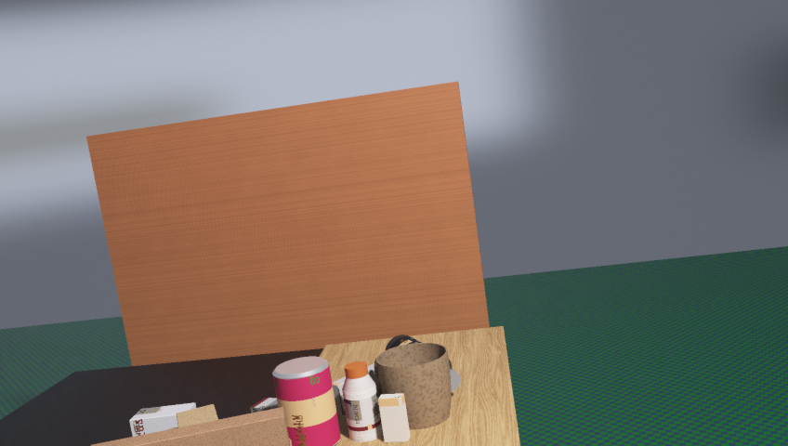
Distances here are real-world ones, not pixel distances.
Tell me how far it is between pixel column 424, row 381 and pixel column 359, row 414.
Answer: 9.5 cm
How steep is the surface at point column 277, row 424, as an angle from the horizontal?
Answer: 90°
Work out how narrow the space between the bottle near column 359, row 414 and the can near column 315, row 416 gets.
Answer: 1.1 cm
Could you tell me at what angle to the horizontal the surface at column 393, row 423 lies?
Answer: 90°
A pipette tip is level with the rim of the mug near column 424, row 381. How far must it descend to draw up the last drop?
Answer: 8.2 cm
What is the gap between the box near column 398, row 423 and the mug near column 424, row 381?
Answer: 1.4 cm
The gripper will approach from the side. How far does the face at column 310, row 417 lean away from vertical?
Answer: 0°
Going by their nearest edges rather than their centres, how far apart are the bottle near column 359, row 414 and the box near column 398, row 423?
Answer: 1.2 cm
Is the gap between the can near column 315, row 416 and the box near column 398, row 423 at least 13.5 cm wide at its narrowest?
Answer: no
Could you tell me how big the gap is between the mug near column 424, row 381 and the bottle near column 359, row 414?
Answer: 1.1 cm
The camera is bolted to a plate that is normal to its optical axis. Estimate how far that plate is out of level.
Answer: 82°
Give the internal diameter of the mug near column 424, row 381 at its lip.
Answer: 9.3 cm
